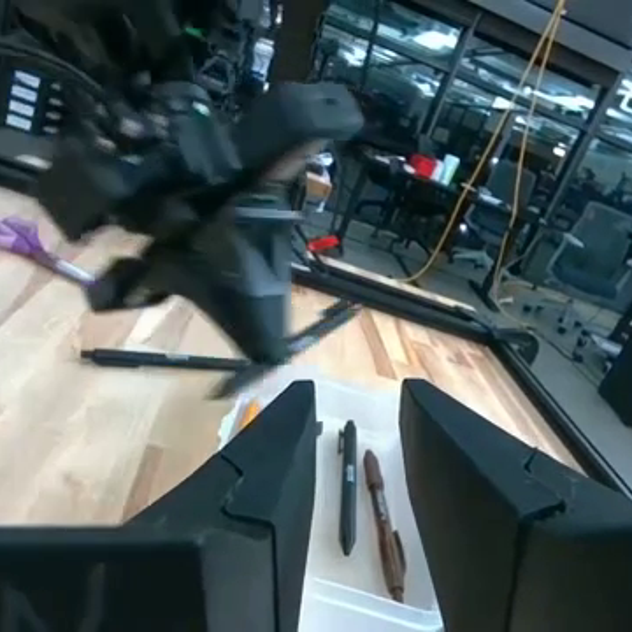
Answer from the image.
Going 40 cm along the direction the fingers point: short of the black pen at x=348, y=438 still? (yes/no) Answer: No.
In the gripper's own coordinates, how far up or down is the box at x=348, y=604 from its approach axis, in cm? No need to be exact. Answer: 17 down
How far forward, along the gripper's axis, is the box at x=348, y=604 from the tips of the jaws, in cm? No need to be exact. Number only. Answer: 10
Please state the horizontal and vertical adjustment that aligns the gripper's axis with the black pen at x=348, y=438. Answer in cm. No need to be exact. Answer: 1 to the right and 19 down
